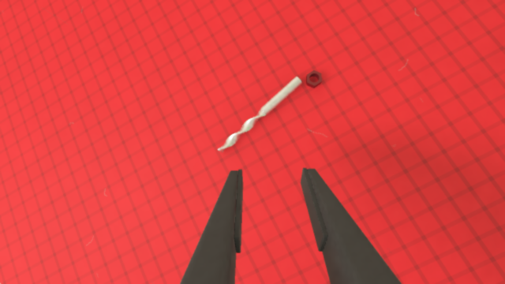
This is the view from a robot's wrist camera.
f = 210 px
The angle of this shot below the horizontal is 79 deg.
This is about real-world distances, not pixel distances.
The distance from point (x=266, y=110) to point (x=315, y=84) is 0.05 m.
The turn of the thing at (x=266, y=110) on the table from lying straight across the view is 41 deg.
